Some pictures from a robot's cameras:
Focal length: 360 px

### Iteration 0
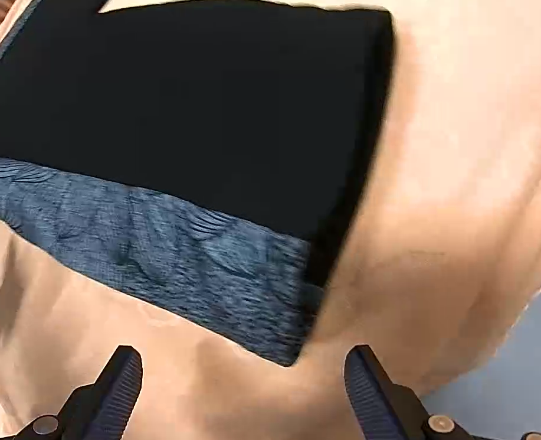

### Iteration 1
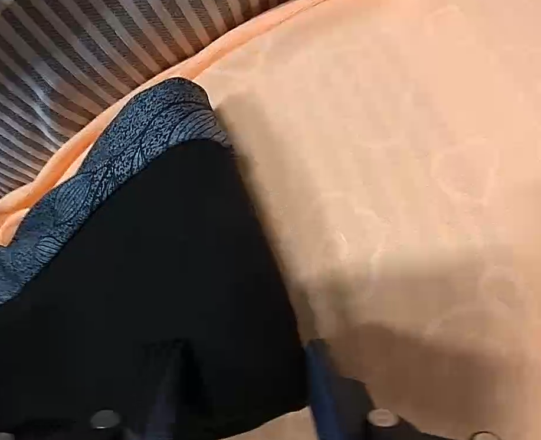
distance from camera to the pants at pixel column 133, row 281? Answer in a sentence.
In camera coordinates, the pants at pixel column 133, row 281 has a depth of 16.3 centimetres.
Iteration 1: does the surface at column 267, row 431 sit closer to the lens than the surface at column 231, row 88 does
Yes
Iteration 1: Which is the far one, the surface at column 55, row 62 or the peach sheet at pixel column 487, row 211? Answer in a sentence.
Of the surface at column 55, row 62 and the peach sheet at pixel column 487, row 211, the camera is farther from the surface at column 55, row 62.
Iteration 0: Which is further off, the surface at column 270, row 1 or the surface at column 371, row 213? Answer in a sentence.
Of the surface at column 270, row 1 and the surface at column 371, row 213, the one with the larger depth is the surface at column 270, row 1.
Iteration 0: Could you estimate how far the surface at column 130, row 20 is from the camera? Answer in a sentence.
The distance between the lens and the surface at column 130, row 20 is 20.4 centimetres.
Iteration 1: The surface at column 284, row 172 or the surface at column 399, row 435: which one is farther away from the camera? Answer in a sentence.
Between the surface at column 284, row 172 and the surface at column 399, row 435, the greater distance from the camera belongs to the surface at column 284, row 172.
